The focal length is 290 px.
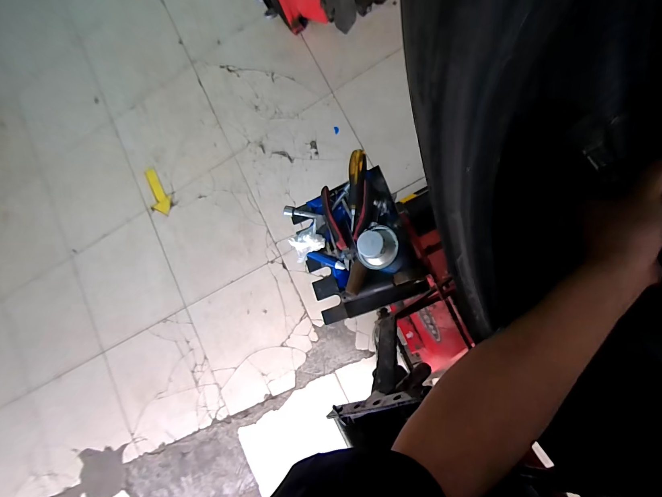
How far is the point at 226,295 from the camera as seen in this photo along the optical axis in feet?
4.88

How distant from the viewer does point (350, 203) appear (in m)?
0.54

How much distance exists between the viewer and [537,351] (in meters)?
0.24

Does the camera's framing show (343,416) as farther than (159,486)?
No

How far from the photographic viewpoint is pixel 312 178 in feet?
4.80

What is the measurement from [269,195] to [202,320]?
72.1cm

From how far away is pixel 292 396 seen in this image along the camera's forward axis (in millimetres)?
1408

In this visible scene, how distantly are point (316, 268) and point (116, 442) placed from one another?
5.542ft

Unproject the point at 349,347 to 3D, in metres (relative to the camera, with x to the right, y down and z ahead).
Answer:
(0.087, 0.468, 1.384)

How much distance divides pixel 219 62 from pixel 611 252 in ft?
6.29

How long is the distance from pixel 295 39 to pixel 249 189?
80.8cm

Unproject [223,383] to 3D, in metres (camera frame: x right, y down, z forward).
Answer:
(-0.540, 0.672, 1.459)

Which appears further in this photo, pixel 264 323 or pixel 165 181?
pixel 165 181

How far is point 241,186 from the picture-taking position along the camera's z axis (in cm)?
153.3

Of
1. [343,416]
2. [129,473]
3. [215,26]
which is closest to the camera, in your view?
[343,416]

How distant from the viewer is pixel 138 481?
143.5 cm

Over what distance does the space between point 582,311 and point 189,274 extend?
5.426ft

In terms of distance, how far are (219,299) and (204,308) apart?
9.0 centimetres

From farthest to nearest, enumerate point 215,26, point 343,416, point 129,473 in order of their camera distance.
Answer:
point 215,26 → point 129,473 → point 343,416

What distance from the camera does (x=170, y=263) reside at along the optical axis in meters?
1.65

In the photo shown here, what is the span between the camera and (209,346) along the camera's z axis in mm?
1469

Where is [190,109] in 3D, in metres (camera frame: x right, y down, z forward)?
(-0.814, -0.805, 1.691)
